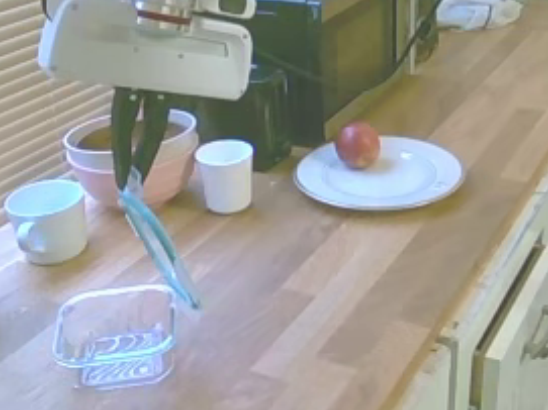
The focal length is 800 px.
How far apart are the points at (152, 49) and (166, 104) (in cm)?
5.6
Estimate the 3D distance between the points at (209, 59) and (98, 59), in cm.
10.8
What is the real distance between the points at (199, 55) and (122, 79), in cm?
7.8
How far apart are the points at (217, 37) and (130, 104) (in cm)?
10.5
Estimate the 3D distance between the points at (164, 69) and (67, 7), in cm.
10.5
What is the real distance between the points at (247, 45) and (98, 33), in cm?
14.5
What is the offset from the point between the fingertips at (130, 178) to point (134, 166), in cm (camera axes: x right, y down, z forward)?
0.4, -1.2, 0.1
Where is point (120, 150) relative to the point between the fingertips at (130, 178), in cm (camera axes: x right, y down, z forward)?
-0.7, -2.7, -1.5
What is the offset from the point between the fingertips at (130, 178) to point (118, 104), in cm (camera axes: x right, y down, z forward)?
-0.6, -7.0, -2.8
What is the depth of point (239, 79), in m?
0.78
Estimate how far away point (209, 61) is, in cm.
76.0
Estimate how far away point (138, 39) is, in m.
0.72
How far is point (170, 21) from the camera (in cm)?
71.5
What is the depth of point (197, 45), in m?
0.75
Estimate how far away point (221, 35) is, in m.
0.76
